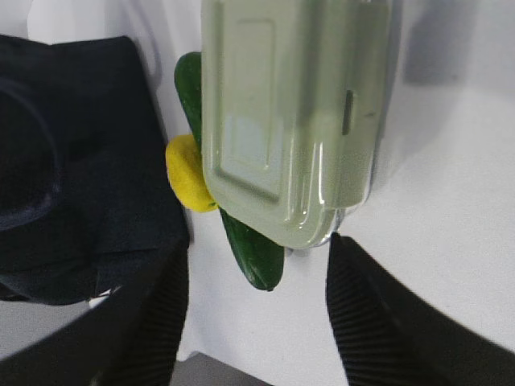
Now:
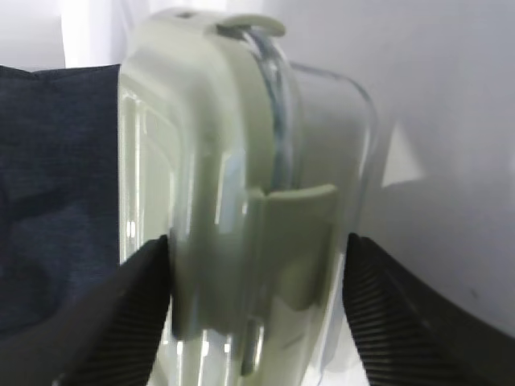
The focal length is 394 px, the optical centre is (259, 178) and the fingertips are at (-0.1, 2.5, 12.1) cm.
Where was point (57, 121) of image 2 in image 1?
[82, 78]
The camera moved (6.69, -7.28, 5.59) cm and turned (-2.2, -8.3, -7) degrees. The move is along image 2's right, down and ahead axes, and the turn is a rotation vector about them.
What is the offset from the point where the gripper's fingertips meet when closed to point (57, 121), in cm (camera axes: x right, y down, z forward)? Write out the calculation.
Match in image 1: (82, 78)
Lens distortion: small
With the camera's turn undone = (82, 78) rotated by (2.2, 8.3, 7) degrees = (159, 50)
Shift in x = 159 − 57 = 102 px
Pixels from centre = 159 − 259 = -100 px
Depth = (focal length × move right − pixels from centre × move ahead) ÷ shift = (394 × 6.69 − (-100) × 5.59) ÷ 102 = (2635.86 − (-559)) ÷ 102 = 3194.86 ÷ 102 = 31.3 cm
Right of the camera ≈ -15.8 cm
Down from the camera ≈ -4.5 cm
Offset = (right, down, depth) − fingertips = (-15.8, -4.5, 31.3) − (-0.1, 2.5, 12.1) = (-15.7, -7.0, 19.2) cm
Between the fingers? no
